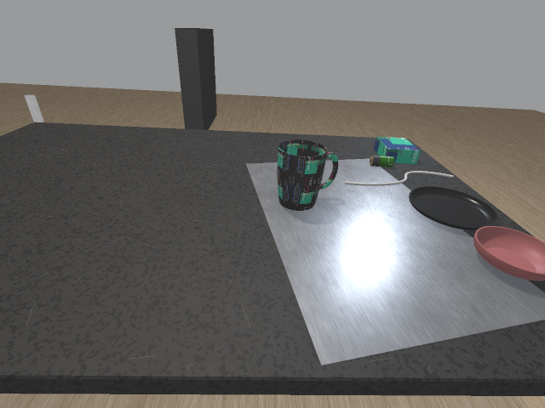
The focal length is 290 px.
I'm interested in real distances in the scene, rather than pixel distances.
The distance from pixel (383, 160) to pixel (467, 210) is 21.0 cm.
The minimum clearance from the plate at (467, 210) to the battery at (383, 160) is 11.5 cm.
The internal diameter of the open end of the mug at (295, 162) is 7.9 cm.
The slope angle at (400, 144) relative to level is 0 degrees.
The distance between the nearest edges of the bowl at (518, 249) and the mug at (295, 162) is 23.0 cm.
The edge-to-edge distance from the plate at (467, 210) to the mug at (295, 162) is 14.2 cm.
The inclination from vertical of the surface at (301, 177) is 3 degrees.
